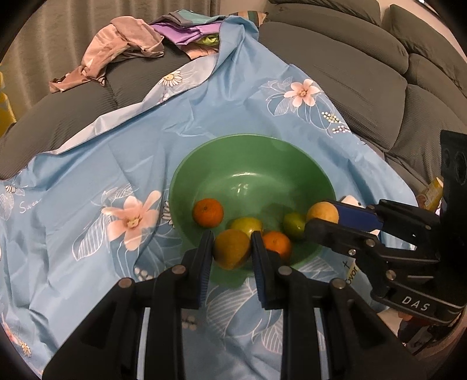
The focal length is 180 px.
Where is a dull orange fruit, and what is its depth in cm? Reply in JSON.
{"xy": [208, 211], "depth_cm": 23.1}
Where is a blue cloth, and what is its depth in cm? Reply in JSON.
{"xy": [248, 102], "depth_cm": 49.4}
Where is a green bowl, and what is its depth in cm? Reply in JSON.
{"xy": [261, 177], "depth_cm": 29.8}
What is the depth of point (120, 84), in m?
0.358
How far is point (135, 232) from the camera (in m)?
0.211
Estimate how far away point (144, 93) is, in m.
0.399
